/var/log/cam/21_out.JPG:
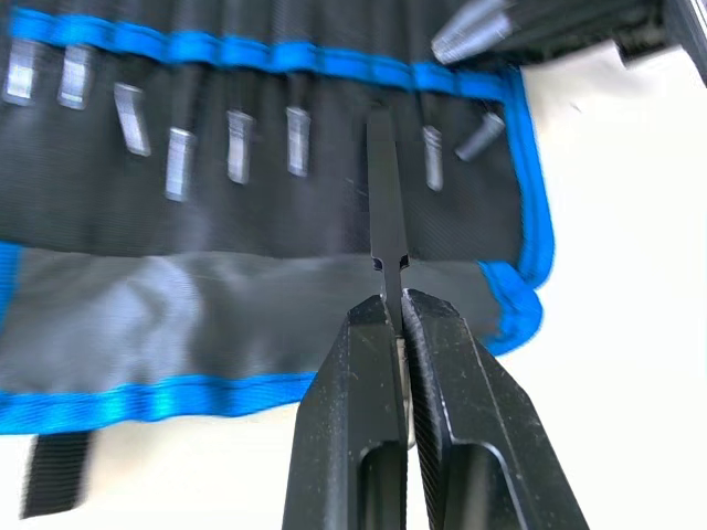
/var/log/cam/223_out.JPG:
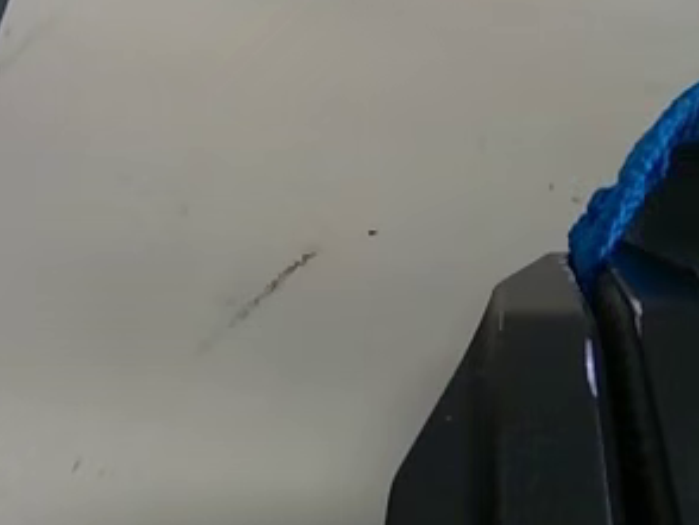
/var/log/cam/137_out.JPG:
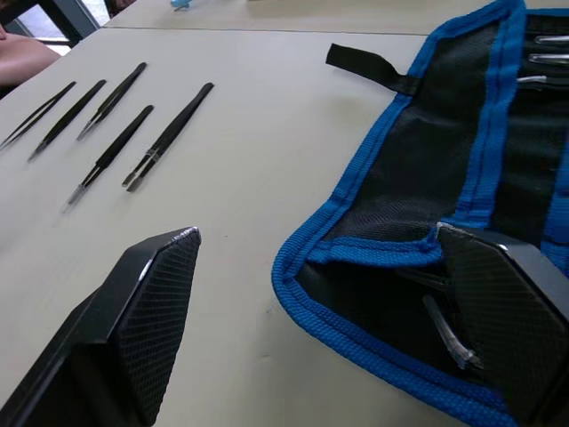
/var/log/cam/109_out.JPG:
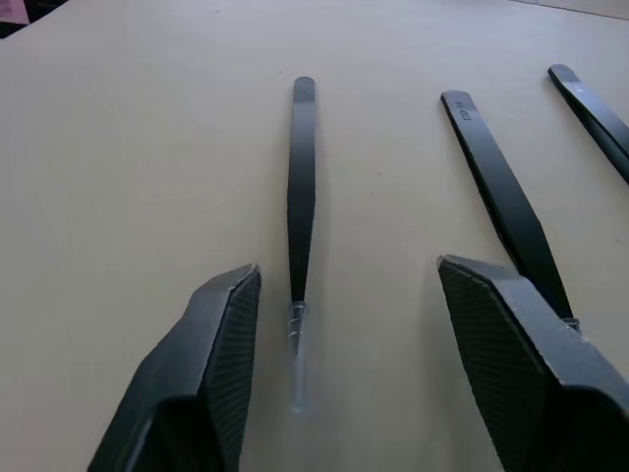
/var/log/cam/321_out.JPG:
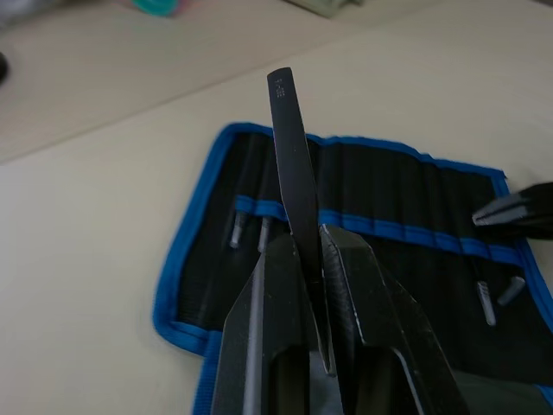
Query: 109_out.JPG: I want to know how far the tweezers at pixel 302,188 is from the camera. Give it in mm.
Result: 124 millimeters
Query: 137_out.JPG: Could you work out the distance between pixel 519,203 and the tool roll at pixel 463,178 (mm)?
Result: 23 millimeters
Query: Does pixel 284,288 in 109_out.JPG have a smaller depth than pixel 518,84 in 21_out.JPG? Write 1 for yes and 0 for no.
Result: 1
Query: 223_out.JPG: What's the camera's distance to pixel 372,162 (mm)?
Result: 130 millimeters
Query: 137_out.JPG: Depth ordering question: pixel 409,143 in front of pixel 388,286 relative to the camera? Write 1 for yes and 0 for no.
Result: 0
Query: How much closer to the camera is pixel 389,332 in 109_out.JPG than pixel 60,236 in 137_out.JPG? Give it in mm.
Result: 144 millimeters
